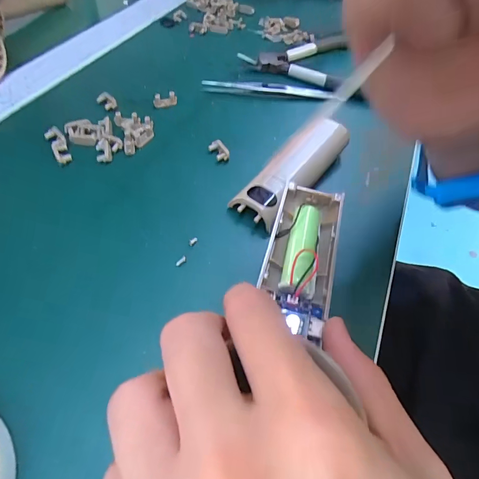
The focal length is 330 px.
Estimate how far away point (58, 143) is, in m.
0.235
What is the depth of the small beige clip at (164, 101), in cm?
28.0
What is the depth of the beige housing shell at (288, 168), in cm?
23.4
